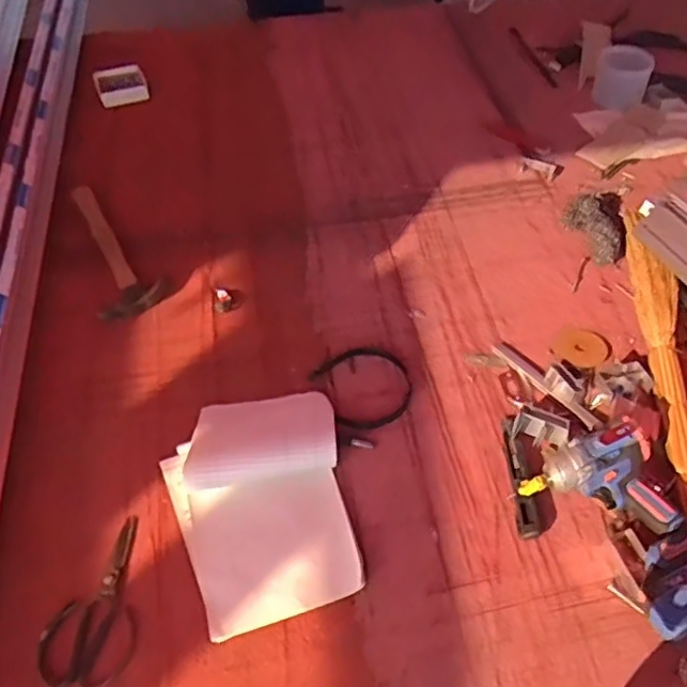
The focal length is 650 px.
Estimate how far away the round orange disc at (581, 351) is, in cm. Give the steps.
Opposite edges: (551, 348), (611, 348)
Physical size ~ 9.2 cm
Apparent size = 611 - 551 = 60 px
Depth = focal length * physical size / apparent size = 650 * 9.2 / 60 = 99.7 cm
